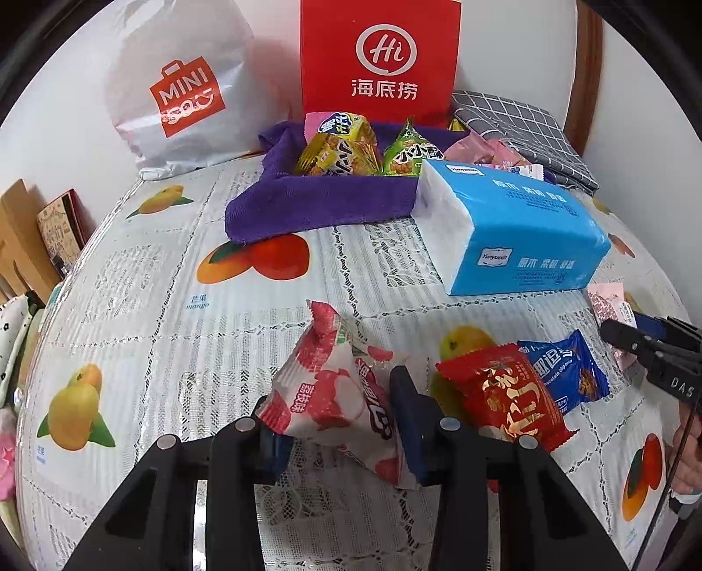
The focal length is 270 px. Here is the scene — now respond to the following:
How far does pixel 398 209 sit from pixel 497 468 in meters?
0.191

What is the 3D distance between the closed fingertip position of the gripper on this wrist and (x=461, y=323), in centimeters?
7.6

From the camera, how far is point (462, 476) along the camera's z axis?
0.174 ft

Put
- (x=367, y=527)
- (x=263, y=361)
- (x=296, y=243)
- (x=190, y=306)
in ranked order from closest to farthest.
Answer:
(x=367, y=527) → (x=263, y=361) → (x=190, y=306) → (x=296, y=243)

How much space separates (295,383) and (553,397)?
0.416ft

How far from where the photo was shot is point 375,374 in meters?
0.118

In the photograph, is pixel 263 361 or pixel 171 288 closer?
pixel 263 361

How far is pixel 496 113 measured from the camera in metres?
0.368

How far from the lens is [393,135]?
0.328m

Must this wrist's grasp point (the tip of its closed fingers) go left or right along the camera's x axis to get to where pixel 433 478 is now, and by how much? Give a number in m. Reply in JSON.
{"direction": "right", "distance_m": 0.025}

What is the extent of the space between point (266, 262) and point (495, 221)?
14.6 centimetres

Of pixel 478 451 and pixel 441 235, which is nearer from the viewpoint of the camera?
pixel 478 451

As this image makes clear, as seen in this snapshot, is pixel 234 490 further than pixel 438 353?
No

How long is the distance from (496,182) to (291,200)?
14.8 centimetres

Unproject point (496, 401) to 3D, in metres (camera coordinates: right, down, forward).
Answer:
(0.064, 0.041, 0.097)

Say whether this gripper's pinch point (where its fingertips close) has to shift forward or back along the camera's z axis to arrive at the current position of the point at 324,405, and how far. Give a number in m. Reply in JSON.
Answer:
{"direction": "back", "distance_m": 0.052}

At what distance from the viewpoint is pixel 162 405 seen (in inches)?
4.32

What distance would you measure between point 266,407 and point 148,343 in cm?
11.1

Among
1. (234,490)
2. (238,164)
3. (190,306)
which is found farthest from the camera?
(238,164)

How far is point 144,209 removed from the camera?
0.232 m

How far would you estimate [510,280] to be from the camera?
0.509 feet

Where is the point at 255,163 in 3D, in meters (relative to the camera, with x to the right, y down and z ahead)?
(-0.115, -0.179, 0.293)

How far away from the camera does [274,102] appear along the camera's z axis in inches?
11.26

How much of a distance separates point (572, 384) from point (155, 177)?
1.637 ft

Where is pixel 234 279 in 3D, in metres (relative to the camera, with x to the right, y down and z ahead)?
(-0.074, -0.017, 0.167)

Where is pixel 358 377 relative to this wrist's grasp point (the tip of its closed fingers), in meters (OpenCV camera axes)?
(0.005, -0.010, -0.038)

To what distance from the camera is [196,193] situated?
24.9 centimetres
